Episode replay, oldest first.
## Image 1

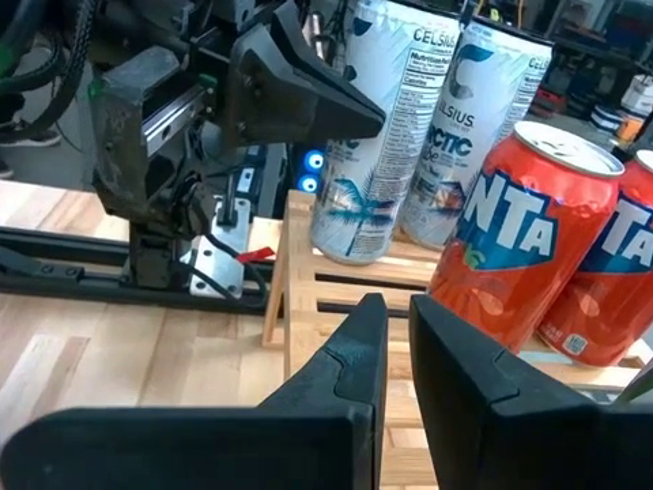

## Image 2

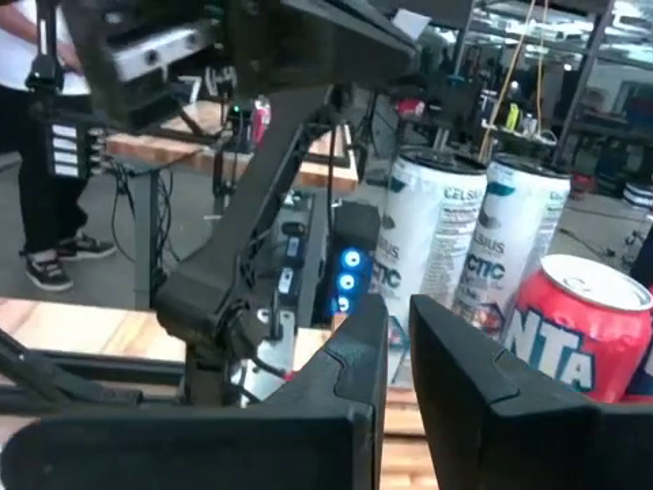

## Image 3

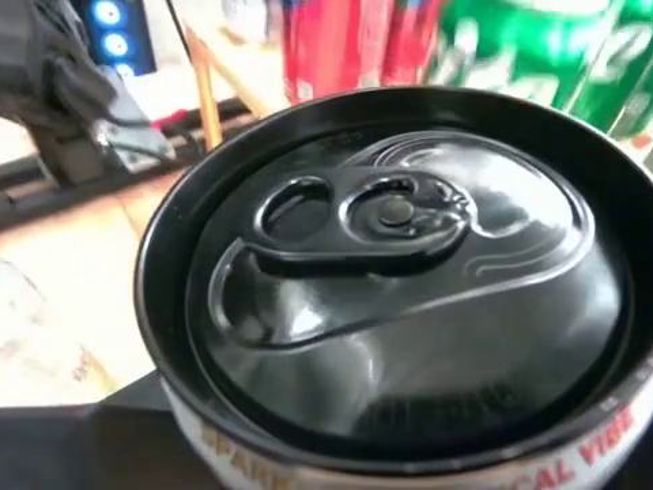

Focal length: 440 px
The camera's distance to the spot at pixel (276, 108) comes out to 301 millimetres.
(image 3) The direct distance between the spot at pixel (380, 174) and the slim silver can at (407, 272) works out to 22 millimetres.
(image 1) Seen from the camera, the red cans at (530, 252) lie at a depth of 196 millimetres.
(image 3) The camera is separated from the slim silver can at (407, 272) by 73 millimetres.
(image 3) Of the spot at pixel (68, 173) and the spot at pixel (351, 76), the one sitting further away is the spot at pixel (68, 173).
